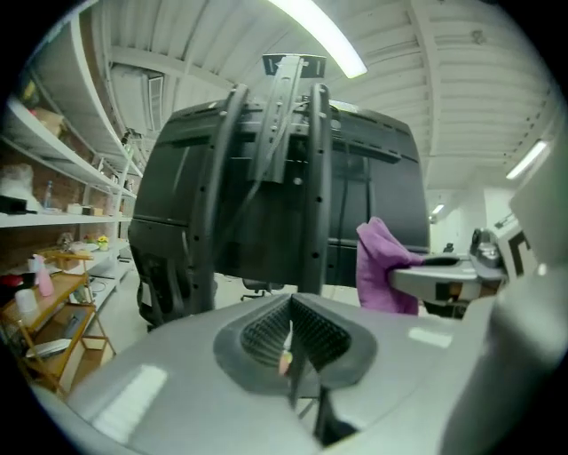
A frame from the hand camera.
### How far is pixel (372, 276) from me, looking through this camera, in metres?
roughly 0.152 m

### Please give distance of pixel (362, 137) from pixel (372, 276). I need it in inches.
roughly 13.5 in

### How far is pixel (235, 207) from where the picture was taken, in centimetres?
roughly 29.3 cm

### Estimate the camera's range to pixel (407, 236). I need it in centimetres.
roughly 34.4 cm

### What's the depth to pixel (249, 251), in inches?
roughly 11.5 in

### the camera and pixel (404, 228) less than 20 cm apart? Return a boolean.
false

